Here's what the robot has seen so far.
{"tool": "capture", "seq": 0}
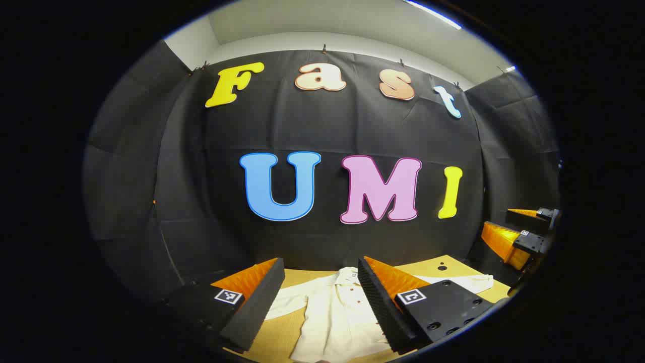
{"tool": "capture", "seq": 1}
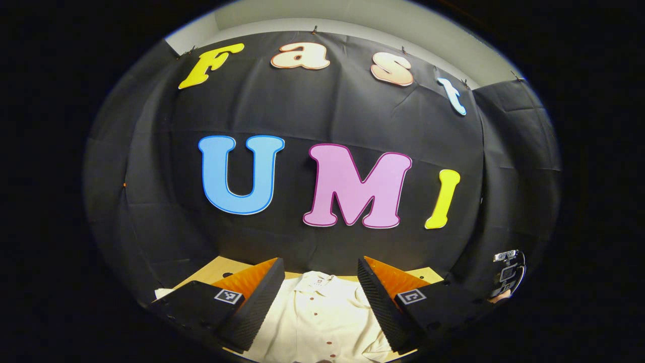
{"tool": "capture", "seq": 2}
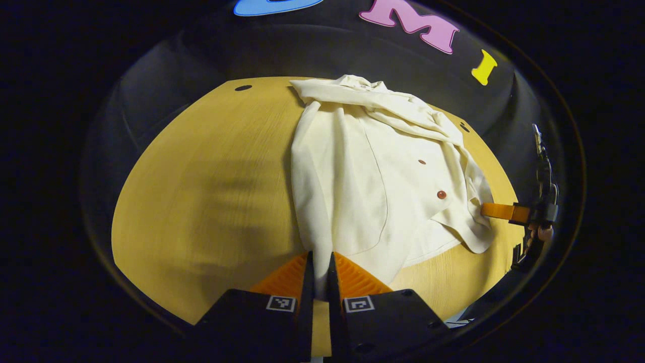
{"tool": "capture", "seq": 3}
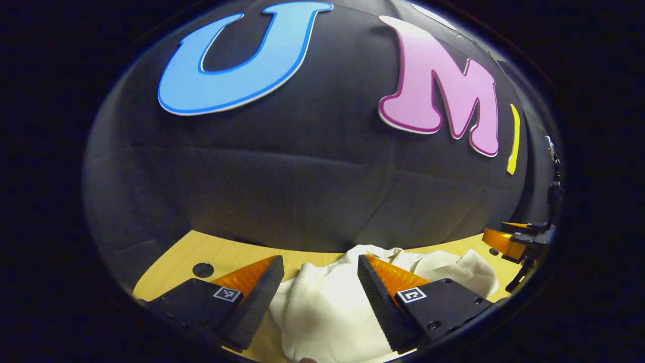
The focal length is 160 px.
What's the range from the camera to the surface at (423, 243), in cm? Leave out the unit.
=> 33.4
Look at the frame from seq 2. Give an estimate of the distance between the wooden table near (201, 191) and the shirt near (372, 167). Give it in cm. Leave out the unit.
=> 23.1
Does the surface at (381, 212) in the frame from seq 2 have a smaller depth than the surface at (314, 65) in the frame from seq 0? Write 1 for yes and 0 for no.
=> 1
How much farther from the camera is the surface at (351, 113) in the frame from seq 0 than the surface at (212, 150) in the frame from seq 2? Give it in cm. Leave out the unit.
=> 41.5
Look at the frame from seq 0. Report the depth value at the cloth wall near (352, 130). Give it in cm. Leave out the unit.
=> 62.3
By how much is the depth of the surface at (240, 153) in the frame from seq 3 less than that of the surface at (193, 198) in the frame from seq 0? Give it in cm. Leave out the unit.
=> 39.1
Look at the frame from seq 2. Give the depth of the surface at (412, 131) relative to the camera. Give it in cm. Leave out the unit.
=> 26.2
